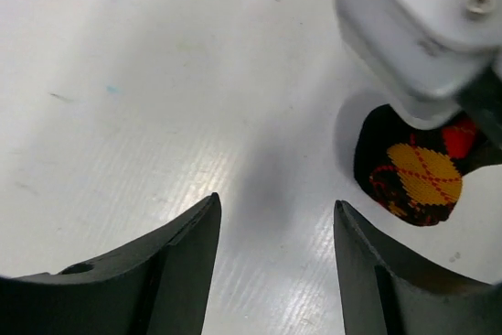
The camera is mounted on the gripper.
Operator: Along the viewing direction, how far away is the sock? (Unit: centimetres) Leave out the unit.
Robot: 20.3
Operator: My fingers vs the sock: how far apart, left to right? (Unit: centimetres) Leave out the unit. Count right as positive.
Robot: 7.4
